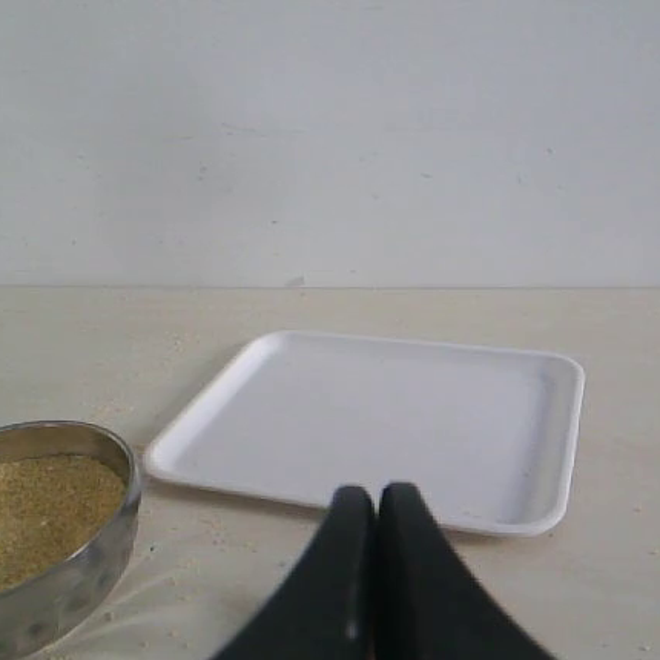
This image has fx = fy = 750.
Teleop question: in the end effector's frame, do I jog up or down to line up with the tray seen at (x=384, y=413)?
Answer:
The gripper should go down.
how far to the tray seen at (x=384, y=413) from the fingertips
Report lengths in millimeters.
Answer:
399 mm in a straight line.
